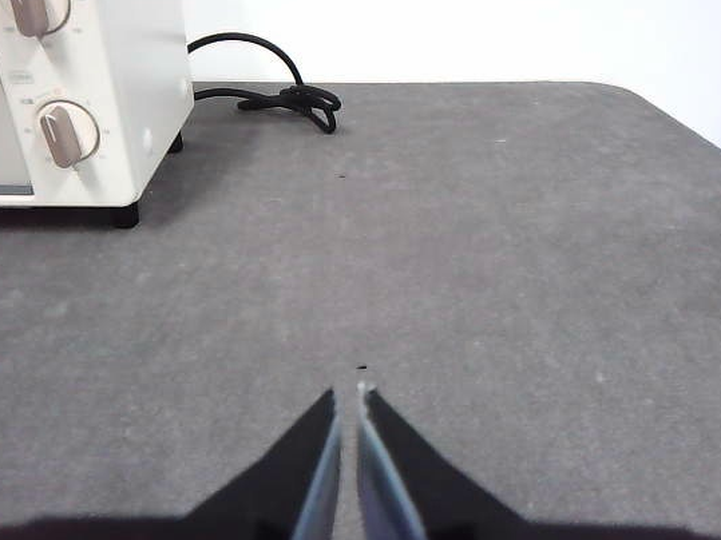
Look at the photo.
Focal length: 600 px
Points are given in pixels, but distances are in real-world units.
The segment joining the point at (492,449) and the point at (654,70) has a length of 26.9 inches.
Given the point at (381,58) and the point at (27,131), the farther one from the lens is the point at (381,58).
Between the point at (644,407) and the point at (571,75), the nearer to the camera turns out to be the point at (644,407).
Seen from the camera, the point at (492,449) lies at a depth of 10.7 inches.
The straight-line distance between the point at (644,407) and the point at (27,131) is 15.0 inches.
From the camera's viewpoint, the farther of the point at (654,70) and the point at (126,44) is the point at (654,70).
